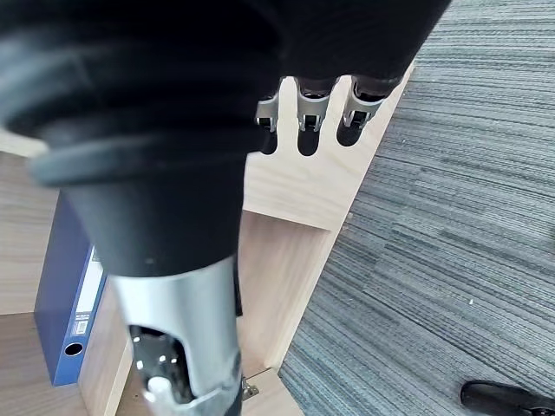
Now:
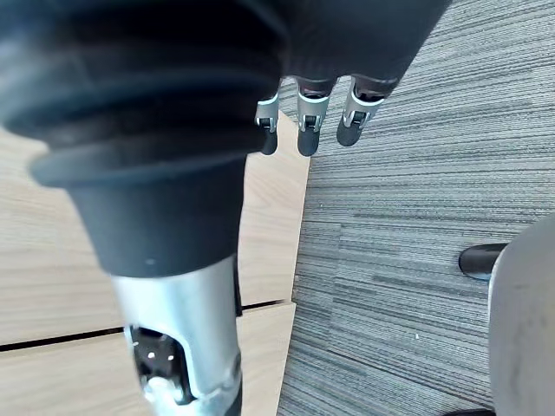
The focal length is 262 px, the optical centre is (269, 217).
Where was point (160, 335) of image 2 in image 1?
on the gripper
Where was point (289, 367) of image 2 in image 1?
[317, 297]
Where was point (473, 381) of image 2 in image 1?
[518, 359]
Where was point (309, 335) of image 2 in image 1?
[347, 273]
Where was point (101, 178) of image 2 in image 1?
on the gripper
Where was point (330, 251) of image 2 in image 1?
[399, 195]
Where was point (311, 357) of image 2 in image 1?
[344, 294]
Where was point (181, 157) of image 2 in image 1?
on the gripper
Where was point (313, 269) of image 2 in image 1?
[372, 210]
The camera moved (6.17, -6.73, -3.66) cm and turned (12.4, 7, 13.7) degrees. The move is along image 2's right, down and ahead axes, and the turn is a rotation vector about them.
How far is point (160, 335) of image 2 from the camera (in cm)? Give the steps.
Match in image 1: it moves with the camera, so can't triangulate
Depth by eye ≈ 5.5 cm
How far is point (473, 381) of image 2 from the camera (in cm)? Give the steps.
Match in image 1: (518, 359)
Lens distortion: too large to triangulate
Depth by eye ≈ 49.1 cm
